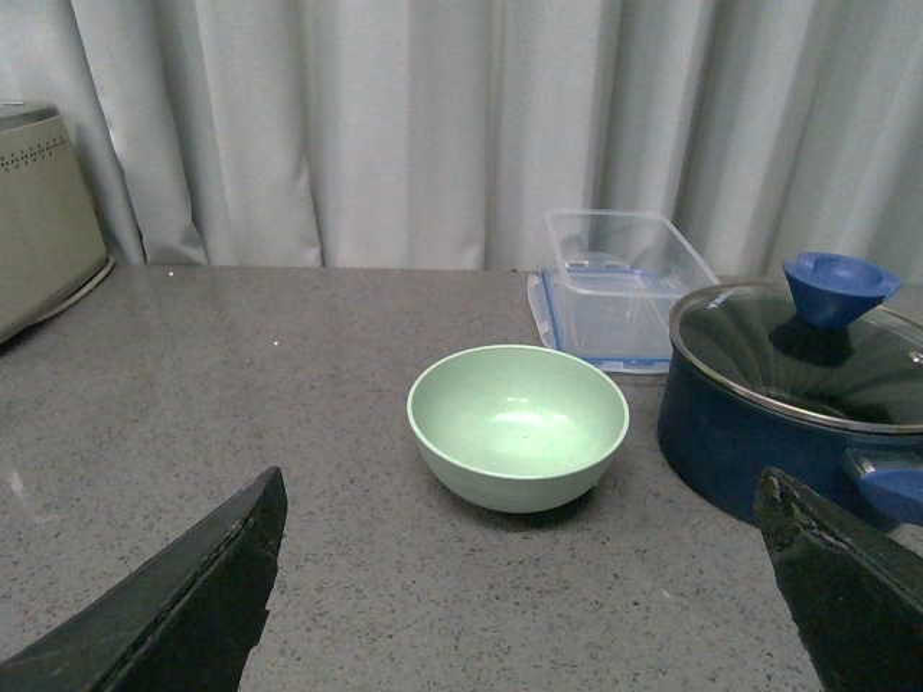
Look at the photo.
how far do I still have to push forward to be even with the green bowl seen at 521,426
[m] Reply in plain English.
Along the gripper's pointing direction, the green bowl seen at 521,426 lies ahead of the fingertips by 0.260 m.
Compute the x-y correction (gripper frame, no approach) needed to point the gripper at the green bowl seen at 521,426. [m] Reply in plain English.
To line the gripper up with the green bowl seen at 521,426 in its own frame, it should move 0.034 m to the right and 0.185 m down.
